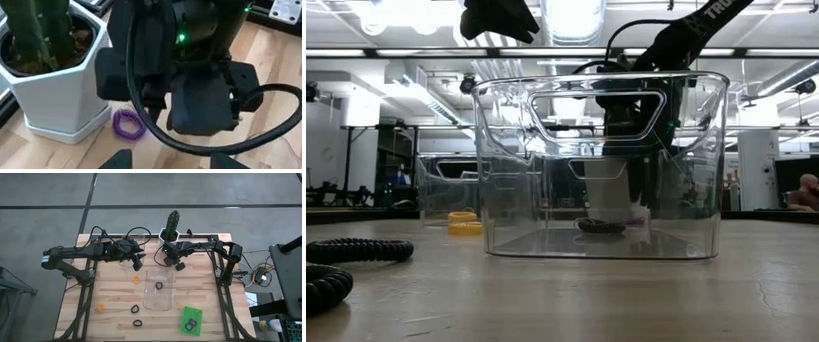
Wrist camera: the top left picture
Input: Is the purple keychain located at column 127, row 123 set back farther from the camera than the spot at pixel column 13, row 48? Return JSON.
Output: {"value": true}
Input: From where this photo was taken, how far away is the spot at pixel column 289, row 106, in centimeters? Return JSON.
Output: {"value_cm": 48.8}
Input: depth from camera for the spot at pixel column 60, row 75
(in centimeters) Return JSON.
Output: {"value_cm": 34.8}
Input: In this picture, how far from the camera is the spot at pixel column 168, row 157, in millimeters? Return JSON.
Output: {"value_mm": 426}
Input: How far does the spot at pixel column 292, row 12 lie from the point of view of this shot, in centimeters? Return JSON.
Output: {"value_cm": 60.5}
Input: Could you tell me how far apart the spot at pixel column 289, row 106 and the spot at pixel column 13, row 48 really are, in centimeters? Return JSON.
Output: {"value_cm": 39.3}
